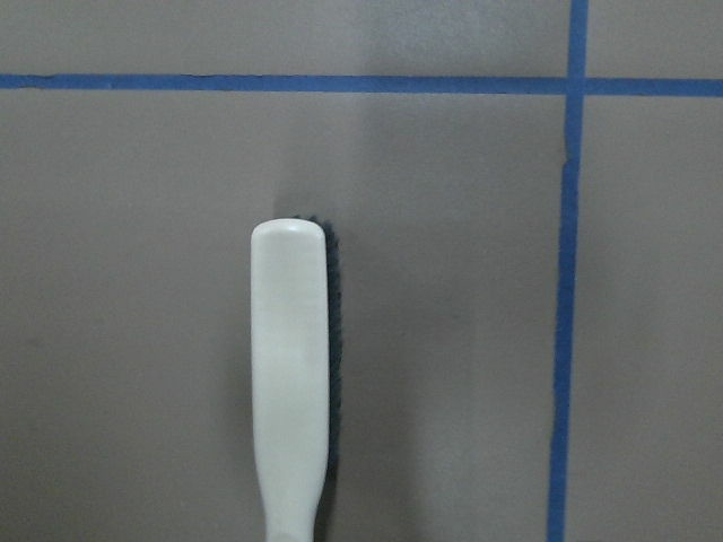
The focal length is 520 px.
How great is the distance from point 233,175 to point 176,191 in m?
0.039

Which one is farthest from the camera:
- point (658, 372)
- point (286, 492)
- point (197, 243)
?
point (197, 243)

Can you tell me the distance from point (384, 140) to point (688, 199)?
0.586 feet

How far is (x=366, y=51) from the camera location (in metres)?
0.320

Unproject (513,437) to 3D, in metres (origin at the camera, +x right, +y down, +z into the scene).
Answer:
(0.089, 0.100, 0.309)

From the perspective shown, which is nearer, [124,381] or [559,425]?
[559,425]

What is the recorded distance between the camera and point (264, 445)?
27.7 centimetres

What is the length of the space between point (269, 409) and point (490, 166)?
0.188 m

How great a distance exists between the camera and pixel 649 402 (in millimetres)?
301

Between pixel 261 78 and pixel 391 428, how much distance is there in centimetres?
23.2

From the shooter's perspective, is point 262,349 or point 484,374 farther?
point 484,374

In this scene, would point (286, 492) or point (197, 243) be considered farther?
point (197, 243)

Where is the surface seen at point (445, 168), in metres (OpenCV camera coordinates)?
(0.050, -0.061, 0.314)

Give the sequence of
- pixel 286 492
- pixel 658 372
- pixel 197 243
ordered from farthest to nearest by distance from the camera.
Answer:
pixel 197 243, pixel 658 372, pixel 286 492

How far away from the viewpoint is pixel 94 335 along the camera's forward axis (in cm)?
34.2

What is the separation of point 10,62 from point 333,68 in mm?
222

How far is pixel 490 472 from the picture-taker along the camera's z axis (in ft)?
1.019

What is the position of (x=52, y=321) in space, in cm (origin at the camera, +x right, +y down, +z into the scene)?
(-20.6, 3.5, 34.6)

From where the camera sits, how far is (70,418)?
34.4cm

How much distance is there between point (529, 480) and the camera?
0.308 metres

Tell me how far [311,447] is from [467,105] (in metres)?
0.216

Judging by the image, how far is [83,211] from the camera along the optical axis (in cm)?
34.3

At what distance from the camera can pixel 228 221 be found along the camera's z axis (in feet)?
1.087
